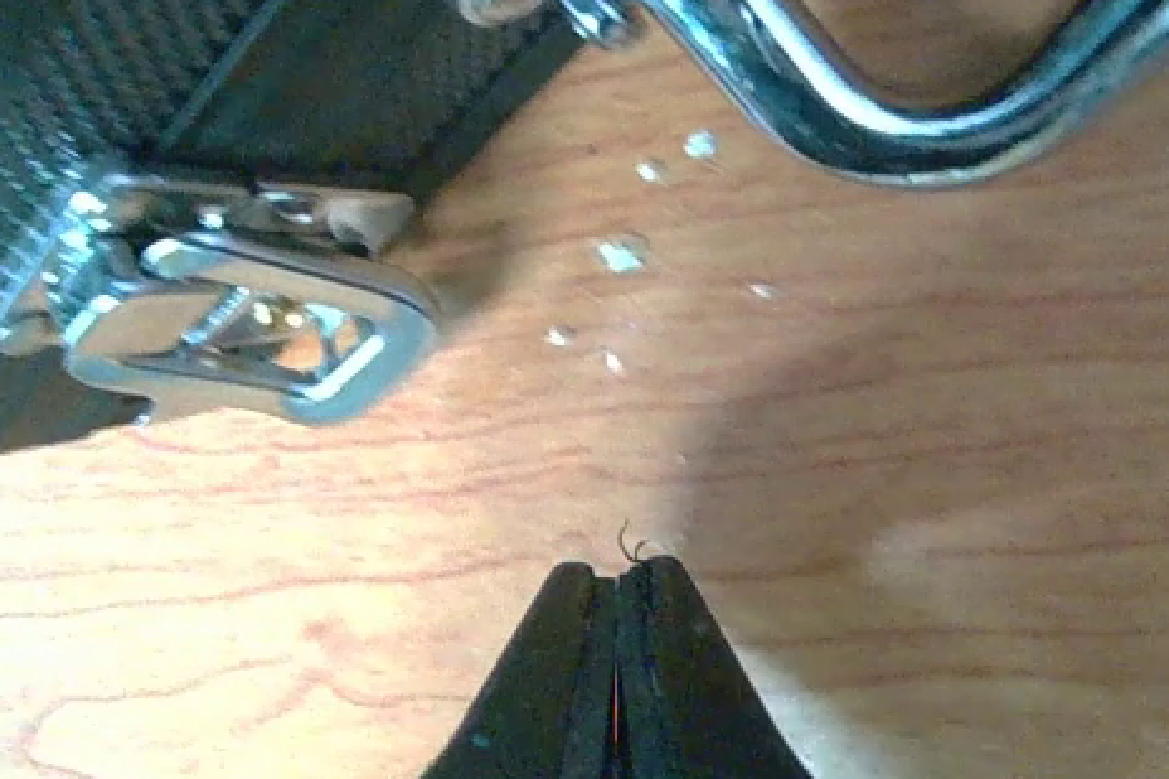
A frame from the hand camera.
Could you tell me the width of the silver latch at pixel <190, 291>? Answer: 4.0 cm
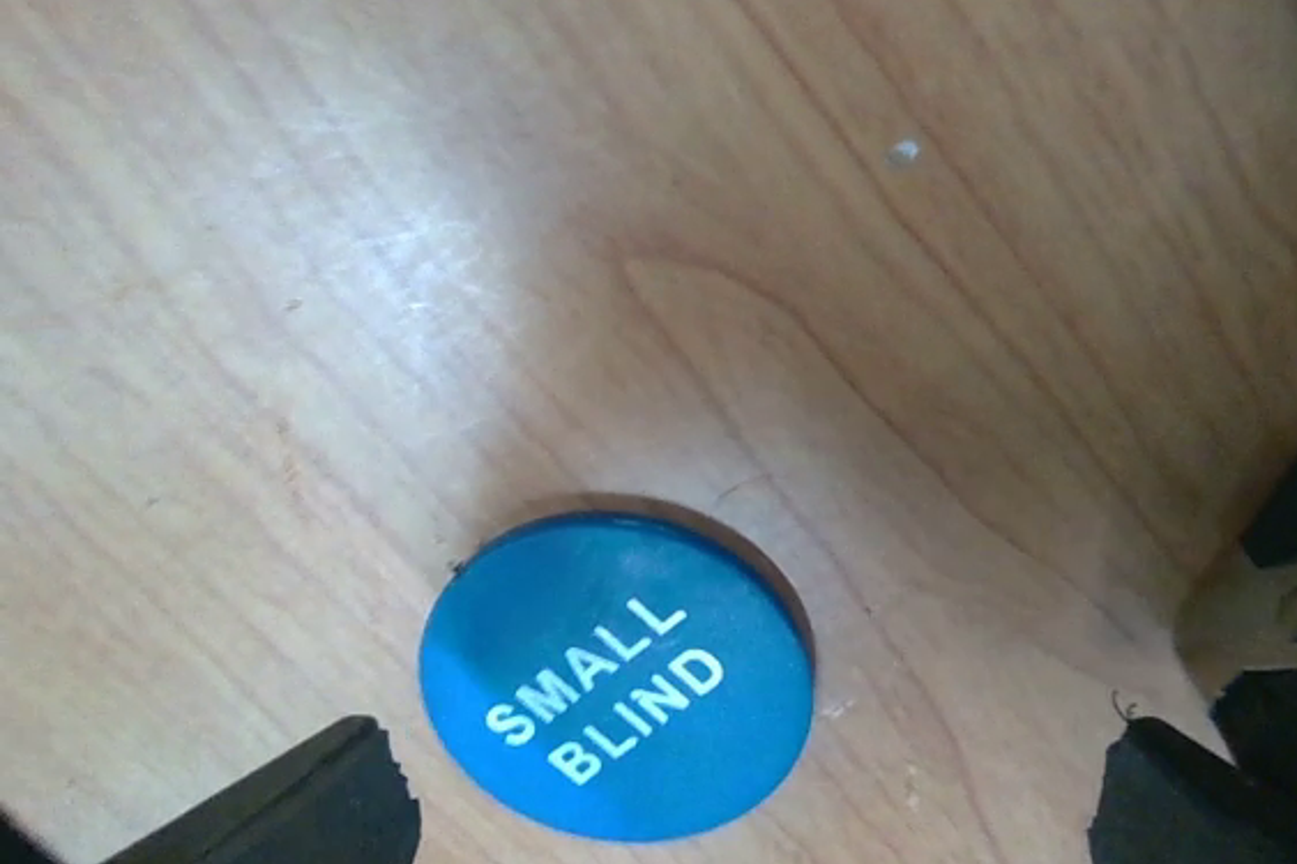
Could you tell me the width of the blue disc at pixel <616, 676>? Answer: 4.8 cm
